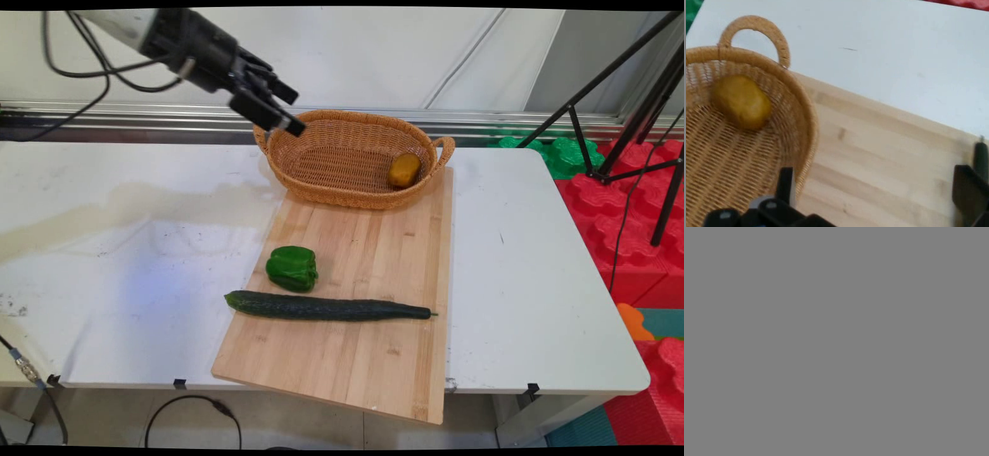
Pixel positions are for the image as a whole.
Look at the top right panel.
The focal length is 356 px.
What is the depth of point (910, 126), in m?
0.542
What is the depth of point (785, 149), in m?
0.498
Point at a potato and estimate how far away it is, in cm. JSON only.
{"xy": [742, 102], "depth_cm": 48.1}
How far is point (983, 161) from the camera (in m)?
0.474
